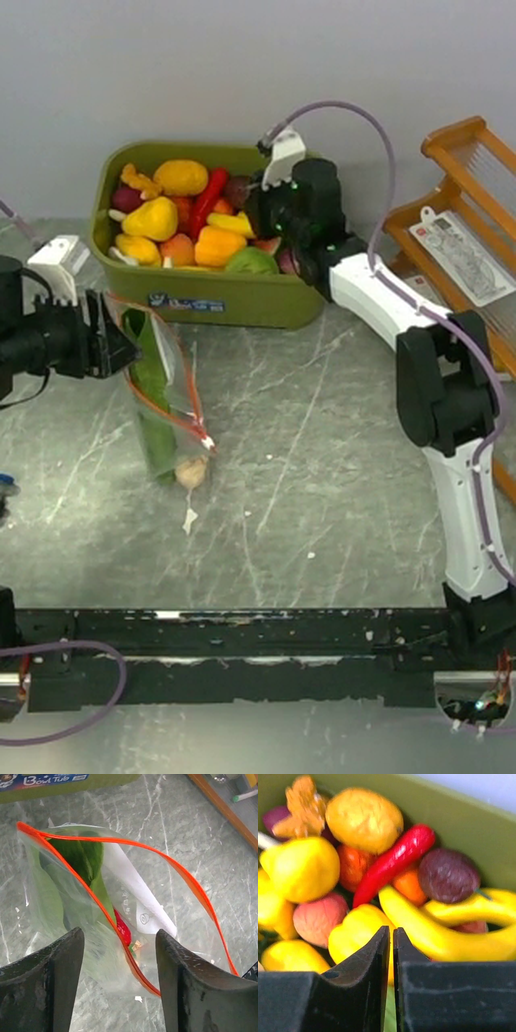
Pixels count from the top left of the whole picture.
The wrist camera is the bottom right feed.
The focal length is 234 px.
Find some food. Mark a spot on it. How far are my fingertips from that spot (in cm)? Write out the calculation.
Where the fingertips would meet: at (391, 931), depth ≈ 14.9 cm
Food: at (302, 868), depth ≈ 23.2 cm
Forward = object depth − fingertip depth = 23.2 − 14.9 = 8.3 cm
Right of the fingertips ≈ -9.2 cm
Down from the fingertips ≈ -5.2 cm
Total distance = √(forward² + right² + down²) = √(8.3² + (-9.2)² + (-5.2)²) = 13.4 cm
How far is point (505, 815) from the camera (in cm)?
19.3
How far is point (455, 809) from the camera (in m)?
0.21
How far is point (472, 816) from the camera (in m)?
0.21
